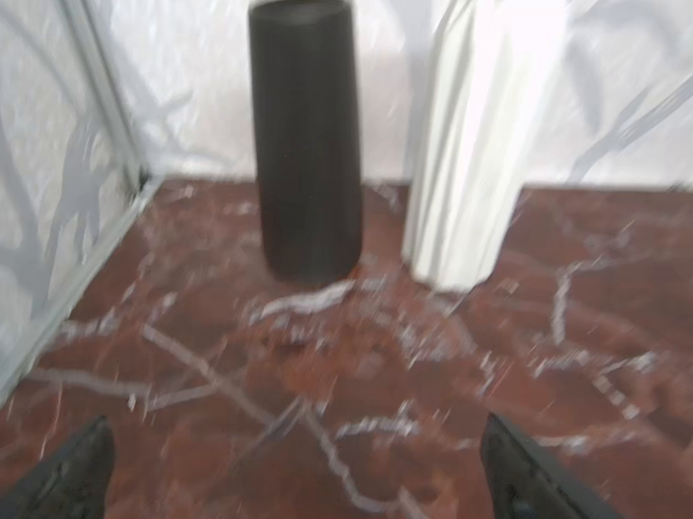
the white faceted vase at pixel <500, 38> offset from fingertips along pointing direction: 0.178 m
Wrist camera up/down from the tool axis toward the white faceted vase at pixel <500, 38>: up
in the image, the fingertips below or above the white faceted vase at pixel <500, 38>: below
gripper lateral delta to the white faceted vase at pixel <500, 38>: right by 0.122 m
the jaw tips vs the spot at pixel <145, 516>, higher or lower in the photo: higher
